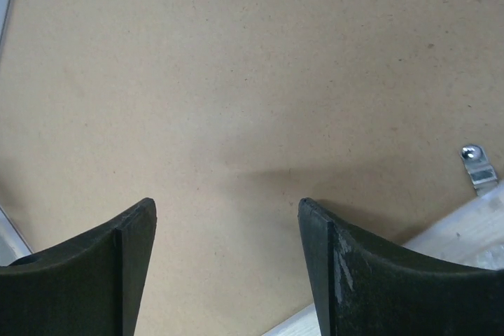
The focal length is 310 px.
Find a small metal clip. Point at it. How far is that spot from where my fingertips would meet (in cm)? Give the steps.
Where the fingertips would meet: pixel (227, 204), depth ≈ 15.0 cm
Small metal clip: pixel (479, 168), depth ≈ 12.2 cm
Ahead = object depth − fingertip depth = 12.2 − 15.0 = -2.8 cm
Right of the fingertips ≈ 10.2 cm
Down from the fingertips ≈ -1.7 cm
Straight-line distance = √(ahead² + right² + down²) = √((-2.8)² + 10.2² + (-1.7)²) = 10.7 cm
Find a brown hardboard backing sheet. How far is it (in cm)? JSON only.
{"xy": [227, 108], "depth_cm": 17.2}
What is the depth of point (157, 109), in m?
0.19
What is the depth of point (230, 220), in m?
0.19
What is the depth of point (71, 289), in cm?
7.0
